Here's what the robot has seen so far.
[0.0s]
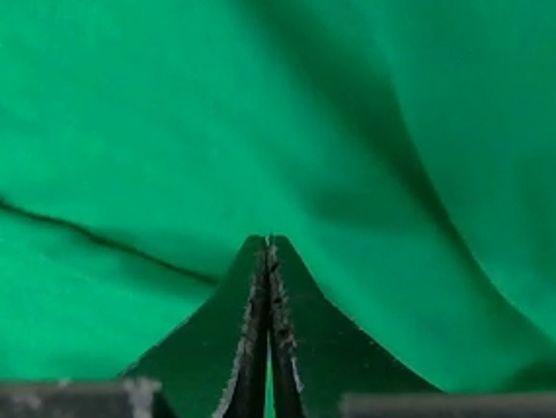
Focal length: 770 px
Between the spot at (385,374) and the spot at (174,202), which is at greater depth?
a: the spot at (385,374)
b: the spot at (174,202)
b: the spot at (174,202)
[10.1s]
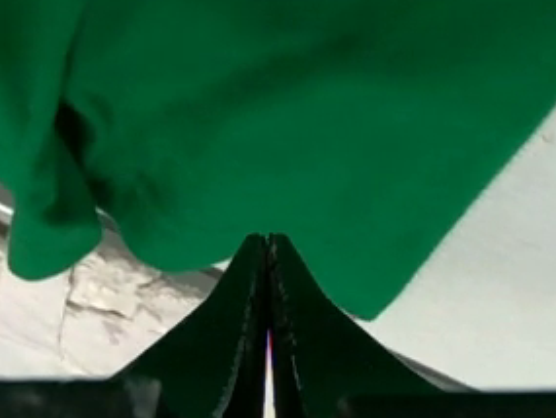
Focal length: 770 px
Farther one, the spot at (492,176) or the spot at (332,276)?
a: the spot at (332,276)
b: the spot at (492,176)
a: the spot at (332,276)
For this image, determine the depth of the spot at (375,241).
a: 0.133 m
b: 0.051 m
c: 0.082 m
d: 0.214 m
d: 0.214 m
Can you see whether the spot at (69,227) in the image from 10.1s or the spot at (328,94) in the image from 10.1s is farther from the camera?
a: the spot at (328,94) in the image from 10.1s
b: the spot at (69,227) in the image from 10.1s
b: the spot at (69,227) in the image from 10.1s
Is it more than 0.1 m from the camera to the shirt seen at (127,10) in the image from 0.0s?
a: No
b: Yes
b: Yes
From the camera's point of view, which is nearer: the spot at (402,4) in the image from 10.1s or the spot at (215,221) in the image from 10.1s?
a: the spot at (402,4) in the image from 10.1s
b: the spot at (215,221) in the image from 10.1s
a: the spot at (402,4) in the image from 10.1s
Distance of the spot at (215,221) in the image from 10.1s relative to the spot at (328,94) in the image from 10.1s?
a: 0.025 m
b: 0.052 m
b: 0.052 m
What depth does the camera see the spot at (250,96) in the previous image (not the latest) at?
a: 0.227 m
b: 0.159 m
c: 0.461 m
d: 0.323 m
b: 0.159 m
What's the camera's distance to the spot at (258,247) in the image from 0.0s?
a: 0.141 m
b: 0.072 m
a: 0.141 m
